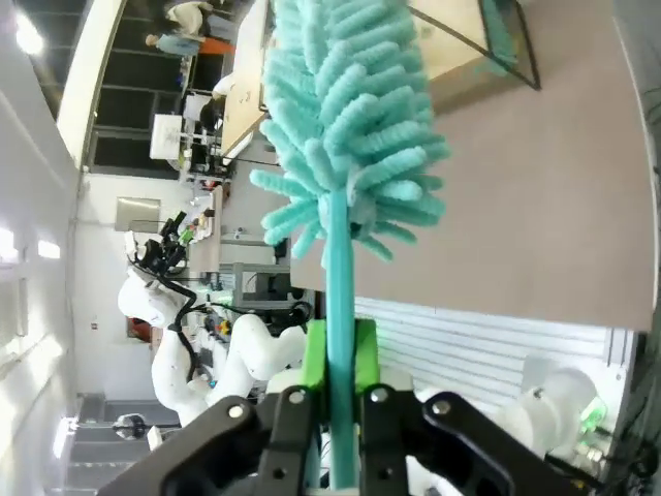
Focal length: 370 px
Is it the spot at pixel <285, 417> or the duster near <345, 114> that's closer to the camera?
spot at pixel <285, 417>
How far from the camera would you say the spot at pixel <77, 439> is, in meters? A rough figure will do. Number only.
3.7
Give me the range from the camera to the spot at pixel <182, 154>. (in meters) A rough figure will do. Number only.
5.1
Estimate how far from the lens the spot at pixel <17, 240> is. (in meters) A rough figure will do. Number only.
2.5
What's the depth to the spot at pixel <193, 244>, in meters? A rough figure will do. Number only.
3.1
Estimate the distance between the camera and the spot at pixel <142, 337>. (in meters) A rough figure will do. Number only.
5.9
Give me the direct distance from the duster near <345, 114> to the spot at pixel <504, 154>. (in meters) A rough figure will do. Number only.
0.6
